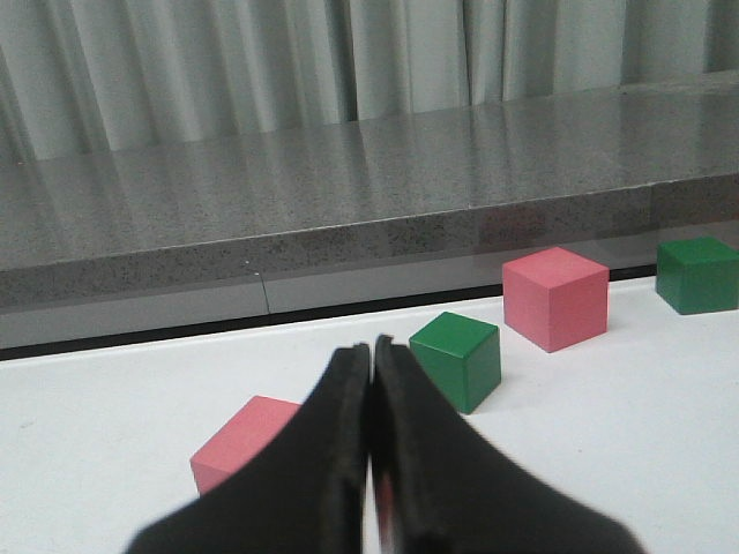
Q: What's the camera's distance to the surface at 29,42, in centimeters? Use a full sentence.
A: The z-distance from the camera to the surface at 29,42 is 106.5 centimeters.
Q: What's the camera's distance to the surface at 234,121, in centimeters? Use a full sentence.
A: The camera sees the surface at 234,121 at a depth of 116.3 centimeters.
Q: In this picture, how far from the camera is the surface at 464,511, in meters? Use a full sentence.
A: Along the camera's viewing axis, the surface at 464,511 is 0.063 meters out.
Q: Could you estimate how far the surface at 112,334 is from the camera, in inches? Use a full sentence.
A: The surface at 112,334 lies at roughly 22.5 inches from the camera.
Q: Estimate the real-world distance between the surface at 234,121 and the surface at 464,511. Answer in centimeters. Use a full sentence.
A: A string stretched from the surface at 234,121 to the surface at 464,511 would measure 117.5 centimeters.
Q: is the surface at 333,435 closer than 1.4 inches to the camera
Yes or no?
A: no
